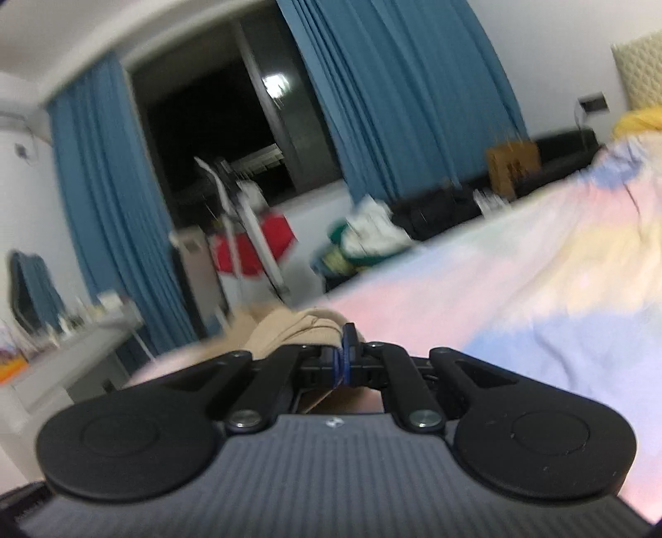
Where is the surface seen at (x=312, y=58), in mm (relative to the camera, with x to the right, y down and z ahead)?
(-145, -1157, 1511)

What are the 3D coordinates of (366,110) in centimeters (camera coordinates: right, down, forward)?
(17.1, -85.4, 163.3)

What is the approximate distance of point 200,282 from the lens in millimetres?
1131

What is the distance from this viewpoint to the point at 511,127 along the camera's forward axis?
1741 mm

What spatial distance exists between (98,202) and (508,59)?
2.882 metres

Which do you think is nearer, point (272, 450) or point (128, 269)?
point (272, 450)

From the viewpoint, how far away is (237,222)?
1.268m

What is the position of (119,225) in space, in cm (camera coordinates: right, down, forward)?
(-139.0, -20.9, 160.4)

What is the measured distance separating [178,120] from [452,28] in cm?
199.5

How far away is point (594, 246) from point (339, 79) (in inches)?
63.56

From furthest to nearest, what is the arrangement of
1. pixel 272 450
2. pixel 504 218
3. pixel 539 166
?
1. pixel 539 166
2. pixel 504 218
3. pixel 272 450

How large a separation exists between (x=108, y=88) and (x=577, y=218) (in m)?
2.523

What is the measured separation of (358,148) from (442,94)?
2.201ft

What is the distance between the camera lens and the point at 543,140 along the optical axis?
143.4 cm

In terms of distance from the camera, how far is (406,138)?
1.698 m

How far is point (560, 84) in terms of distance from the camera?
120.0 centimetres

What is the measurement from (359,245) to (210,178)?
0.703 metres

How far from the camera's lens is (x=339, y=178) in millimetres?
1814

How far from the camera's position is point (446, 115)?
168.3 centimetres

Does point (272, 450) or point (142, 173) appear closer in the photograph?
point (272, 450)

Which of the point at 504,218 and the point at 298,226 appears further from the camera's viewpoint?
the point at 298,226

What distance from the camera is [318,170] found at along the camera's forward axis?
188.5 centimetres

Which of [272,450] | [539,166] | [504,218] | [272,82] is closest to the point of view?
[272,450]
